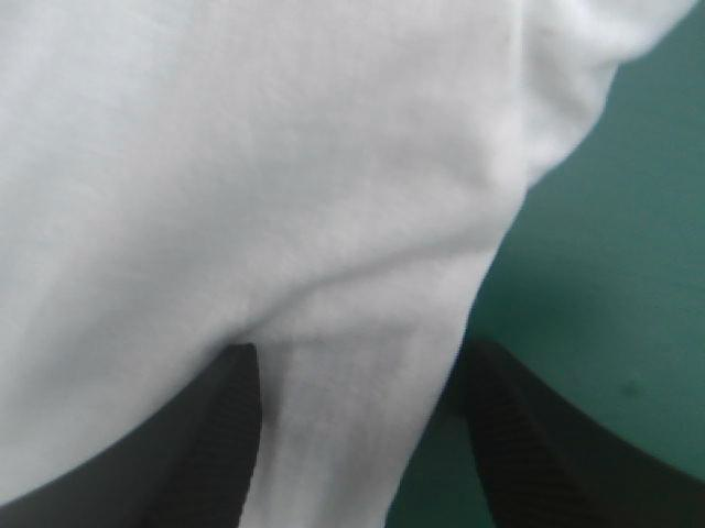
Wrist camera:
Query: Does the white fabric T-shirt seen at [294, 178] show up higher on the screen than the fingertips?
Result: Yes.
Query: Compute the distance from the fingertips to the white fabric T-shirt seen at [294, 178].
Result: It measures 1.9 inches.
